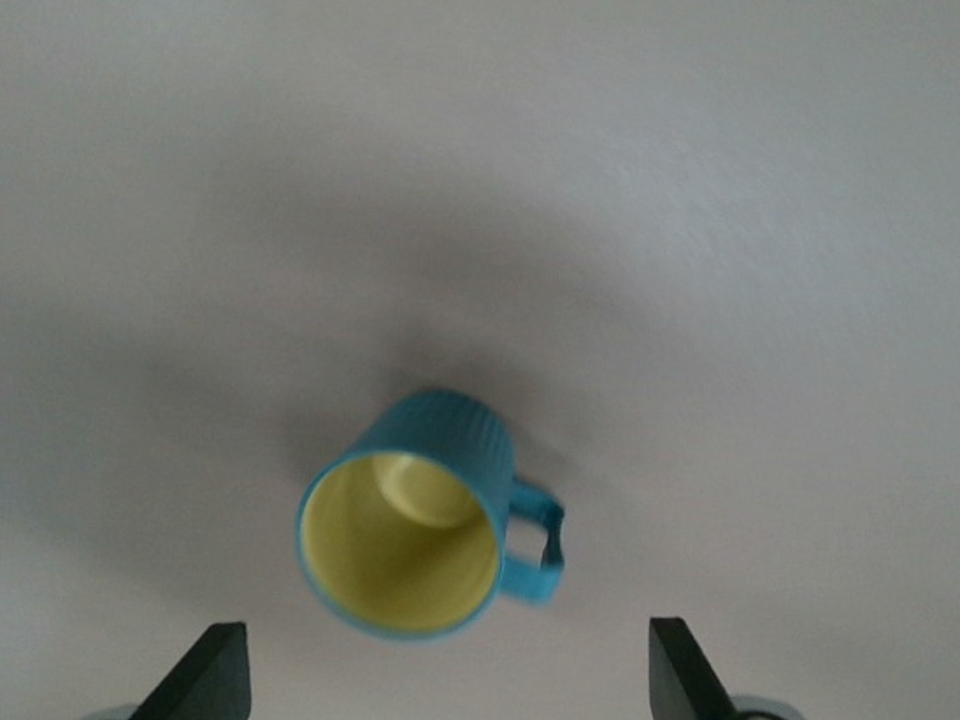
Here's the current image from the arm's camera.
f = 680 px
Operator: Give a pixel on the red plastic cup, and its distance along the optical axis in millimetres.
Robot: I'd need a view that shows the red plastic cup, and this one doesn't.
Operator: Any cup in view? True or false?
Robot: True.
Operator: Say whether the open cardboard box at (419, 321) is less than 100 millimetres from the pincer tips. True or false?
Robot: I don't see an open cardboard box.
